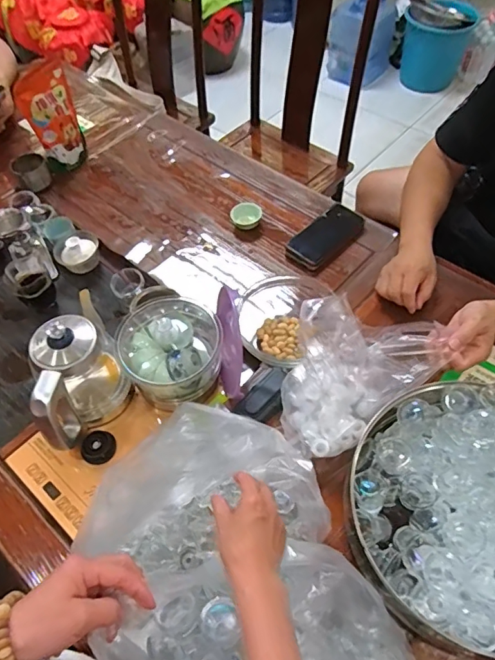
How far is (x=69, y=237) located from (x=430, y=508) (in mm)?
778

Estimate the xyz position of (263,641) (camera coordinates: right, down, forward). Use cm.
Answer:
(1.3, 25.4, 38.2)

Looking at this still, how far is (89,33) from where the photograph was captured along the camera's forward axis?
213.5 centimetres

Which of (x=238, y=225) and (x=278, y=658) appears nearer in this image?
(x=278, y=658)

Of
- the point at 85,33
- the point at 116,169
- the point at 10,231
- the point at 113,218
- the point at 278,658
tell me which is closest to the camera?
the point at 278,658

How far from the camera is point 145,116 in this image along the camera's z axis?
1.195m

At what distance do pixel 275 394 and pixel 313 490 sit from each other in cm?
21.3

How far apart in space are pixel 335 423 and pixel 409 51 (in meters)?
2.254

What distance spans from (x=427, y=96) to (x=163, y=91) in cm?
132.7

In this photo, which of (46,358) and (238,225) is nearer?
(46,358)

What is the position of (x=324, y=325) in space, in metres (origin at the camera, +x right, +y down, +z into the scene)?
(0.109, -0.006, 0.683)

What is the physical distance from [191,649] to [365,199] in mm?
1159

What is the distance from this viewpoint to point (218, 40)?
2315 mm

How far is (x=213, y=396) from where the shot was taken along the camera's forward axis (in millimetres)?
775

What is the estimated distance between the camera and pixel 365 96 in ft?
7.499

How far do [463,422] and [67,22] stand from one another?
2453 millimetres

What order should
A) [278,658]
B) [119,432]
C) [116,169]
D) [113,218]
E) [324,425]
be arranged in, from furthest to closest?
1. [116,169]
2. [113,218]
3. [119,432]
4. [324,425]
5. [278,658]

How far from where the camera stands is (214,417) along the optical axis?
0.654 meters

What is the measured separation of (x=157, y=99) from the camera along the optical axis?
160.5cm

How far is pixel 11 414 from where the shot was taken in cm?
76.9

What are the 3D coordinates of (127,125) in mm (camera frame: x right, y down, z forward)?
(-289, -488, 1165)

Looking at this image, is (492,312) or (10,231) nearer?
(492,312)

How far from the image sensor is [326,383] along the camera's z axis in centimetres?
70.2
